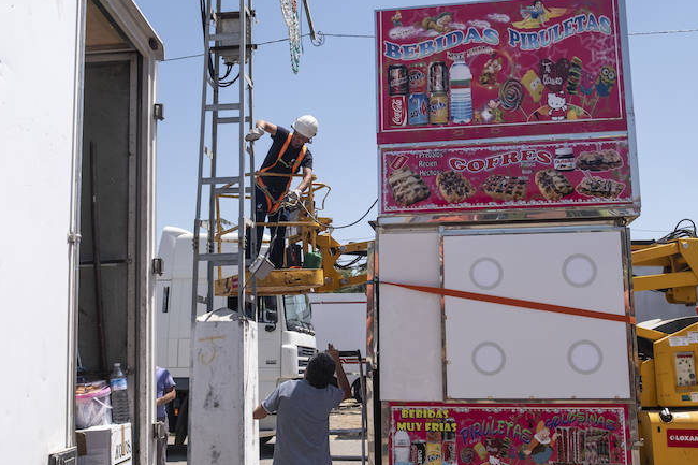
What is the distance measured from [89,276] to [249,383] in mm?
1563

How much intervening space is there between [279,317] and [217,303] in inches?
43.6

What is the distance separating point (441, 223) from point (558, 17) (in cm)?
174

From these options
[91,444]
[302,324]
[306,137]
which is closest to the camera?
[91,444]

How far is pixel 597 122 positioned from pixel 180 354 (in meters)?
8.64

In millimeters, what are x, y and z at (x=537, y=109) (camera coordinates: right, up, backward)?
(1369, 899, -5644)

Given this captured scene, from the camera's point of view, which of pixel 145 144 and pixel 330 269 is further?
pixel 330 269

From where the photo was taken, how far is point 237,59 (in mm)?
7269

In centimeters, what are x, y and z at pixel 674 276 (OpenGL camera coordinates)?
(362, -49, -872)

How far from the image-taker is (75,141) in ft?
14.3

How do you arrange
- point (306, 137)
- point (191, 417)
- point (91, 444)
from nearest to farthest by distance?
point (91, 444) < point (191, 417) < point (306, 137)

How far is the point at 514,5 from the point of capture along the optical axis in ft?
18.5

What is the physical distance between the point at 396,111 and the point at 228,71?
223 cm

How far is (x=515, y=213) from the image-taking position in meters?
5.55

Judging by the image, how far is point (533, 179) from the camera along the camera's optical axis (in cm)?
560

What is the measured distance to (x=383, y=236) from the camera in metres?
5.63

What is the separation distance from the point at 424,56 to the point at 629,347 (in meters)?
2.51

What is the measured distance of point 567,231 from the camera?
5455 millimetres

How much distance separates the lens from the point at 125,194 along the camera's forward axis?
19.4 feet

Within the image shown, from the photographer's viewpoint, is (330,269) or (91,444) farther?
(330,269)

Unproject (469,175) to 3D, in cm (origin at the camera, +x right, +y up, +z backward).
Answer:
(88, 41, -564)

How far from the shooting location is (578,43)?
5.65 meters

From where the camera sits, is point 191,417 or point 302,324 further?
point 302,324
